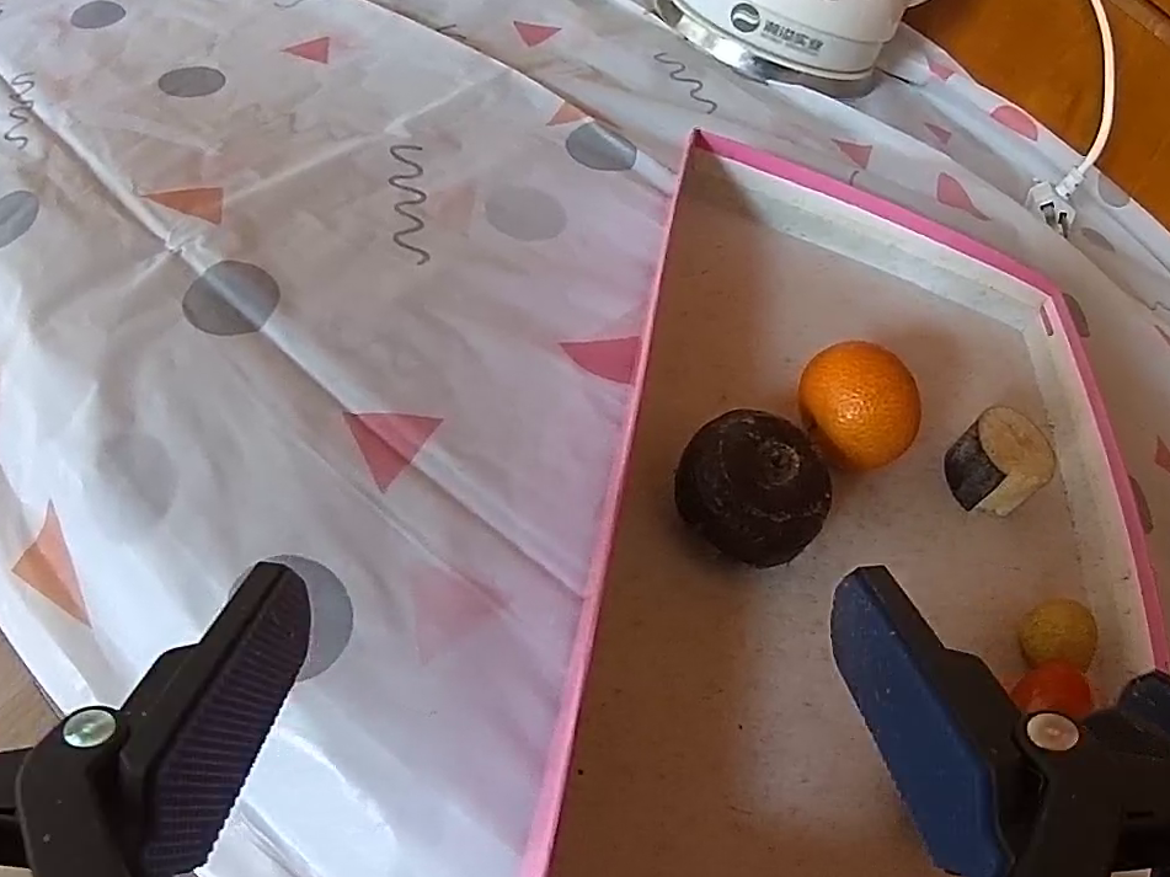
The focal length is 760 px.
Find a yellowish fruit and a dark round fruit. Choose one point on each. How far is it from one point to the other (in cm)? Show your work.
Yellowish fruit: pixel (1056, 630), depth: about 17.9 cm
Dark round fruit: pixel (756, 491), depth: about 18.1 cm
Difference across the image: about 10.8 cm
Depth difference = 18.1 - 17.9 = 0.2 cm
Distance = sqrt(difference across the image^2 + depth difference^2) = sqrt(10.8^2 + 0.2^2) = 10.8 cm
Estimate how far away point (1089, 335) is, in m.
0.330
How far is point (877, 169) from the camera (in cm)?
36.1
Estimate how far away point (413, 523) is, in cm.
18.0
